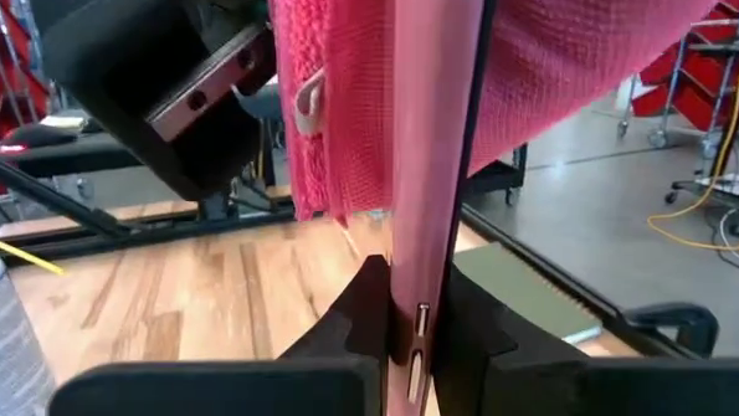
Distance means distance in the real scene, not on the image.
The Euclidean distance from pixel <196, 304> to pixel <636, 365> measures 1.6 ft.
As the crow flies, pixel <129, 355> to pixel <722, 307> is 7.1 ft.
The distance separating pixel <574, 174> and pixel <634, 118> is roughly 6.4 ft.
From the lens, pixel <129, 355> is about 1.3 ft away.
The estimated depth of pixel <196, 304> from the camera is 1.5 ft.
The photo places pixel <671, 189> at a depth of 9.3 ft.
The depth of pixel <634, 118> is 14.5 ft.
